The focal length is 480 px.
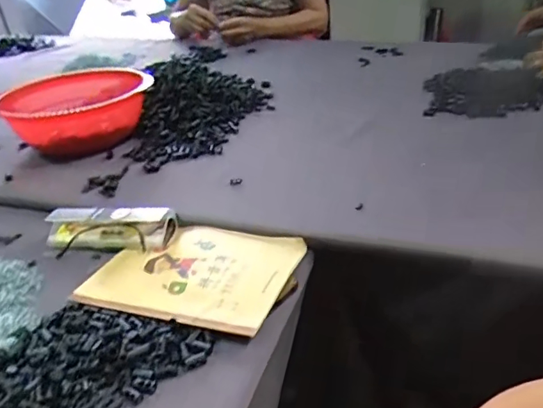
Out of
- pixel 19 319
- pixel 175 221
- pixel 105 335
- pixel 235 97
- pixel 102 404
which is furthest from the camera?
pixel 235 97

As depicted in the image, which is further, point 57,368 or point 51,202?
point 51,202

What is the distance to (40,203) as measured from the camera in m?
0.71

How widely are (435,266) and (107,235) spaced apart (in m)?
0.39

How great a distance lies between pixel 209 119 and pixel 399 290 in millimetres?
448

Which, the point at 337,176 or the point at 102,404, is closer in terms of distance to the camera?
the point at 102,404

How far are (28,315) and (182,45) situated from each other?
44.73 inches

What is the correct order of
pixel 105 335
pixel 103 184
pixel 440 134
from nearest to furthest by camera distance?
1. pixel 105 335
2. pixel 103 184
3. pixel 440 134

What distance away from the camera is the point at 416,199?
2.881 ft

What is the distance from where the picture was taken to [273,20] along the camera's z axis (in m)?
1.57

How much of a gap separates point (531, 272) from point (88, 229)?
1.652 ft

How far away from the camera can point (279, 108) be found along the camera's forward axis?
3.074ft

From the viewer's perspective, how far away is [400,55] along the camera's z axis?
1.15 meters

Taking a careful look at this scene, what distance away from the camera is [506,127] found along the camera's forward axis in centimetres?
80.8

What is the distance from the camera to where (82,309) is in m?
0.49

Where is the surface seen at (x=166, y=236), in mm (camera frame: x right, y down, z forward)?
(-123, 38, 578)

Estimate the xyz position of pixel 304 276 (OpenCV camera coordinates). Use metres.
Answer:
(0.035, 0.076, 0.502)

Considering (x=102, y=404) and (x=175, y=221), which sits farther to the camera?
(x=175, y=221)

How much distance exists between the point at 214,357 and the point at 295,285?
0.357 feet

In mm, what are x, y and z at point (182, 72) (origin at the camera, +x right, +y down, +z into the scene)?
(-167, -246, 917)

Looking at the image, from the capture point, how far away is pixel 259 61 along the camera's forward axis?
1327 mm

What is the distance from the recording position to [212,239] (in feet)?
1.84

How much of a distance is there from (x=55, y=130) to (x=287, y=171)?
0.36 metres
